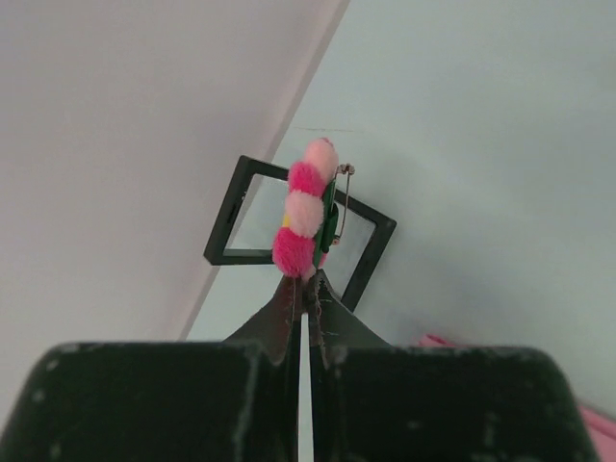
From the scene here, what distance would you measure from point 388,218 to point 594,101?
4.51 inches

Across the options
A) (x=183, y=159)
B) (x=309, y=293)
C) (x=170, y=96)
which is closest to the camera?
(x=309, y=293)

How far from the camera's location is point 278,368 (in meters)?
0.041

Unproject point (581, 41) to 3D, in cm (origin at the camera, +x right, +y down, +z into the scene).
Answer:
(12.9, -9.2, 17.8)

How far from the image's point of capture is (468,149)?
20.8 cm

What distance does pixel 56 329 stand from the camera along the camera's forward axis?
0.316 meters

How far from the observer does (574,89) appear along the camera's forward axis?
0.582 feet

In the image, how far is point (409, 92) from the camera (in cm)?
23.9

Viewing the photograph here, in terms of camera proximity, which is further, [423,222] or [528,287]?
[423,222]

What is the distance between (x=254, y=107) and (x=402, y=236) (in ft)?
0.559

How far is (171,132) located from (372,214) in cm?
16.4

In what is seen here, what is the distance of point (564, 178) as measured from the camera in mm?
175

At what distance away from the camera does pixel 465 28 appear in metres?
0.219

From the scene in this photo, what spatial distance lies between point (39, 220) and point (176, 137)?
112 mm

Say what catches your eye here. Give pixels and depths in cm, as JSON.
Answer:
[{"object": "brooch", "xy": [306, 217], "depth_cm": 12.3}, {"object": "black square frame box", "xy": [371, 252], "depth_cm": 23.4}]

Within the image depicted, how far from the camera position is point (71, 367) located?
0.110ft

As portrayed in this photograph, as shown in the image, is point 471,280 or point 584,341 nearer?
point 584,341

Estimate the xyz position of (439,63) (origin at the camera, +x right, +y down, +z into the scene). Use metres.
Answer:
(0.078, -0.104, 0.227)
